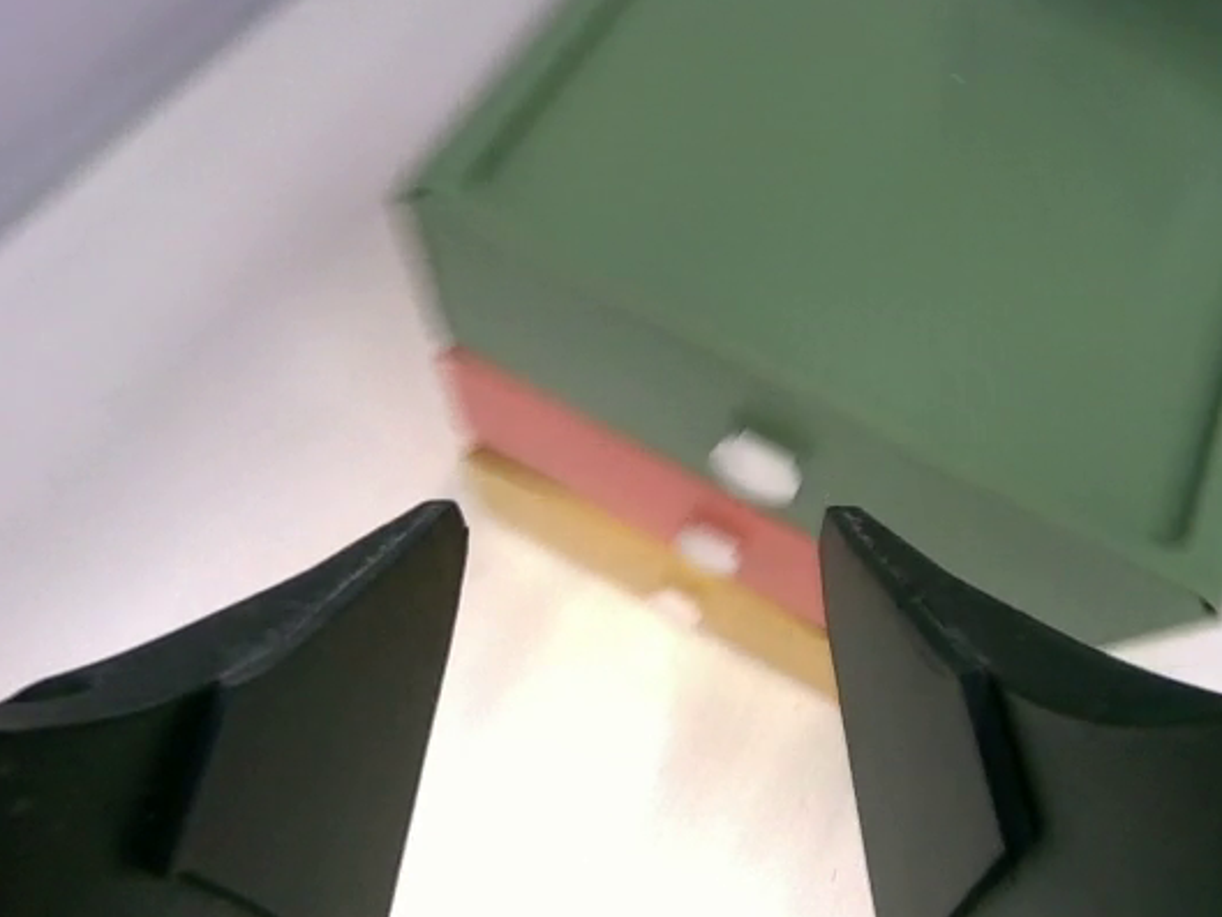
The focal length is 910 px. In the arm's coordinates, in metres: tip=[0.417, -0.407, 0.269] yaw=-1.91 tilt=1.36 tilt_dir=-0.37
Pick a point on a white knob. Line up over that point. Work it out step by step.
White knob: pixel (756, 465)
Spot straight below the gripper: (578, 736)
Gap right in the picture ~ 0.034 m
Gap up in the picture ~ 0.038 m
Picture right, in the arm's axes = (cos(yaw), sin(yaw)) = (cos(-1.91), sin(-1.91)) = (-0.333, -0.943)
Picture up, in the arm's axes = (-sin(yaw), cos(yaw)) = (0.943, -0.333)
Move = gap right * picture right + gap up * picture up = 0.034 * (-0.333, -0.943) + 0.038 * (0.943, -0.333) = (0.025, -0.045) m
Target = tip + move = (0.417, -0.407) + (0.025, -0.045) = (0.442, -0.452) m
Distance to move = sqrt(0.025**2 + (-0.045)**2) = 0.051 m
Lined up before moving (within 0.02 m)? 0.051 >= 0.02, so no
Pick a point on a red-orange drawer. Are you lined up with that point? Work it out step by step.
Red-orange drawer: pixel (513, 419)
Spot straight below the gripper: (578, 736)
Gap right in the picture ~ -0.030 m
Gap up in the picture ~ 0.081 m
Picture right, in the arm's axes = (cos(yaw), sin(yaw)) = (cos(-1.91), sin(-1.91)) = (-0.333, -0.943)
Picture up, in the arm's axes = (-sin(yaw), cos(yaw)) = (0.943, -0.333)
Move = gap right * picture right + gap up * picture up = -0.030 * (-0.333, -0.943) + 0.081 * (0.943, -0.333) = (0.086, 0.001) m
Target = tip + move = (0.417, -0.407) + (0.086, 0.001) = (0.503, -0.406) m
Distance to move = sqrt(0.086**2 + 0.001**2) = 0.086 m
Lined up (within 0.02 m)? 0.086 >= 0.02, so no
